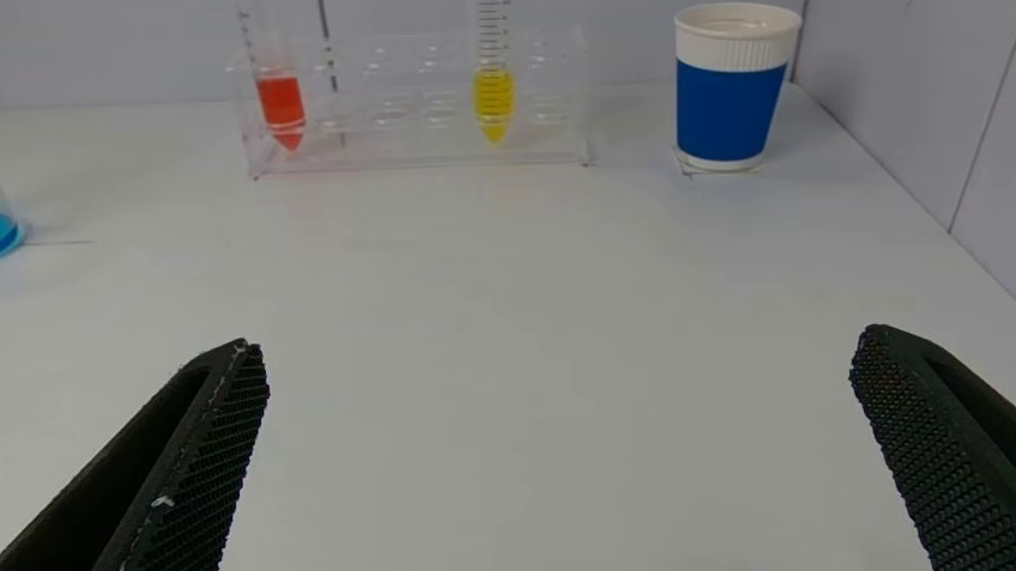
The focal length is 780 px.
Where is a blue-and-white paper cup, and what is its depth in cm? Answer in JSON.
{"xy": [736, 36], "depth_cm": 45.7}
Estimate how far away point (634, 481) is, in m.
0.30
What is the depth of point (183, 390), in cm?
11.1
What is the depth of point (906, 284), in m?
0.41
